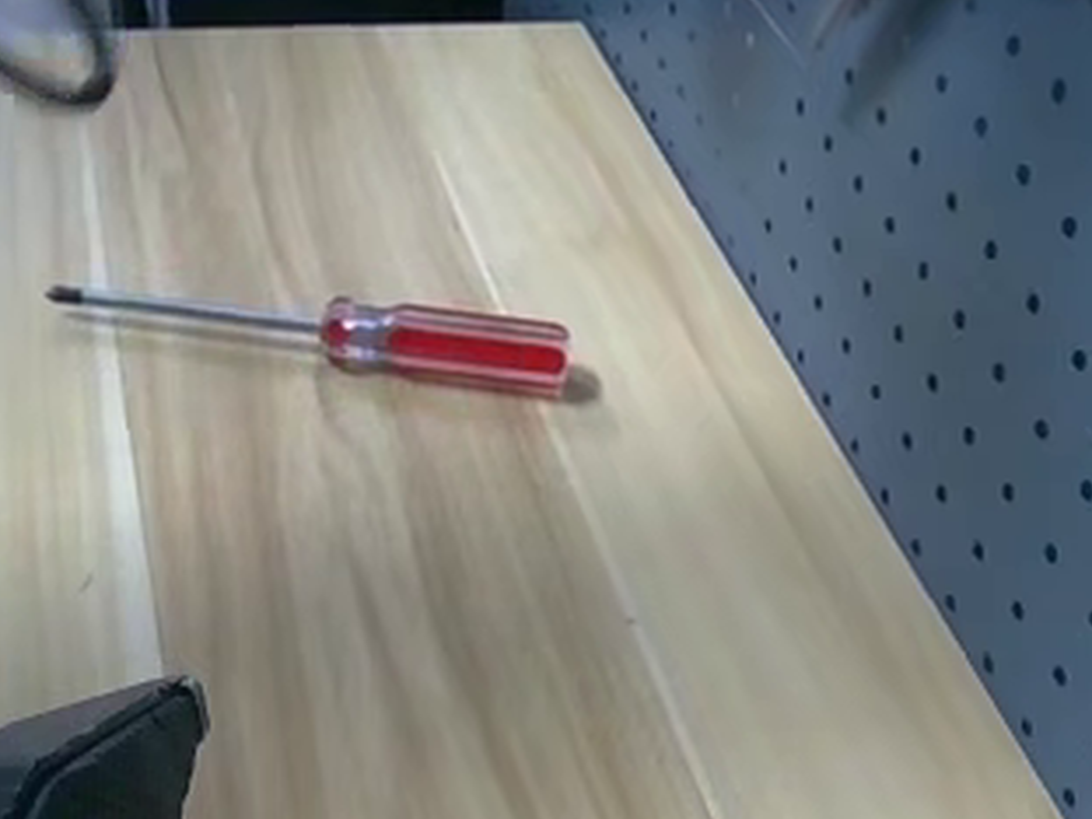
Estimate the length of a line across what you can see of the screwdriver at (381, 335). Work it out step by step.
Actual span ≈ 17.6 cm
Edge pixels: (51, 289), (567, 362)
Span in pixels = √((567 - 51)² + (362 - 289)²) = 521 px
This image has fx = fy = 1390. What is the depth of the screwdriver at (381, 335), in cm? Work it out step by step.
Distance = focal length · actual span / span in pixels = 1390 · 17.6 / 521 = 47.0 cm
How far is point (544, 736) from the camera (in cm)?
37.9
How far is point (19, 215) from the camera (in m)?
0.501
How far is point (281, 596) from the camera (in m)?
0.398
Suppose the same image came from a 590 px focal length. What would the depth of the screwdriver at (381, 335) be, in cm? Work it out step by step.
Distance = focal length · actual span / span in pixels = 590 · 17.6 / 521 = 19.9 cm
